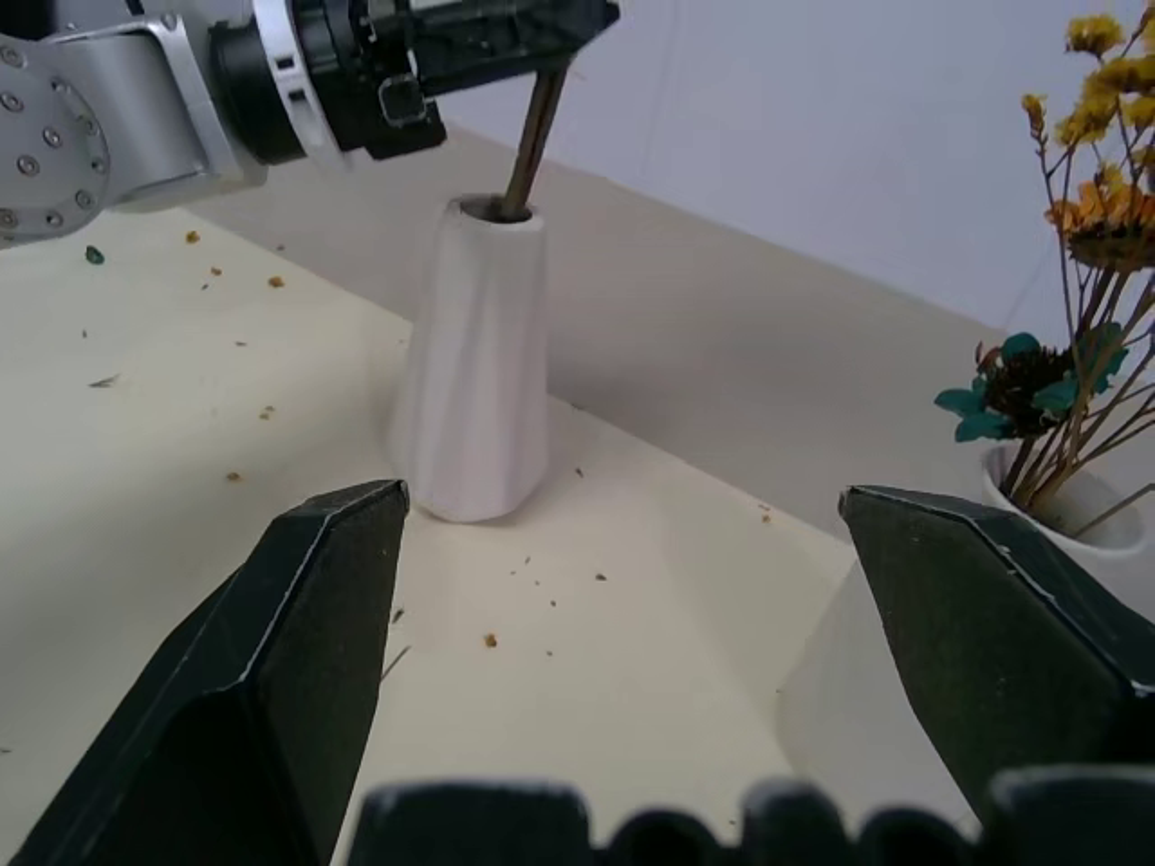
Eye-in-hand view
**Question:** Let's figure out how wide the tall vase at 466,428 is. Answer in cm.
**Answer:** 6.1 cm

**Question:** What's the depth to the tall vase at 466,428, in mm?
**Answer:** 319 mm

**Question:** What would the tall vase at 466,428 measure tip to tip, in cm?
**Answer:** 15.0 cm

